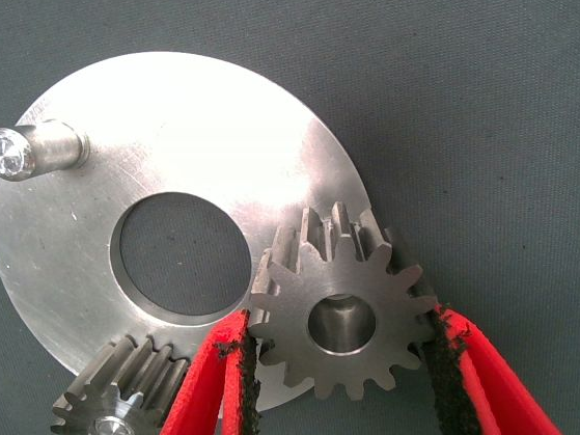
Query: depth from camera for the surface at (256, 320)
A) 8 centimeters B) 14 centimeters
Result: A
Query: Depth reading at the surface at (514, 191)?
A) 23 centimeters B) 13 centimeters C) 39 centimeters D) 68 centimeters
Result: B
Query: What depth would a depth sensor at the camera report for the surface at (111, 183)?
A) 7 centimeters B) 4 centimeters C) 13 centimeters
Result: C
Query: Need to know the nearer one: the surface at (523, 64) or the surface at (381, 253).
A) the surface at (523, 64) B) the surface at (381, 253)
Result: B
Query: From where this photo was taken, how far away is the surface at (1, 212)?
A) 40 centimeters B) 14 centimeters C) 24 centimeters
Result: B
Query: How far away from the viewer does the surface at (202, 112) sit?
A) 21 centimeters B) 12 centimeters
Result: B
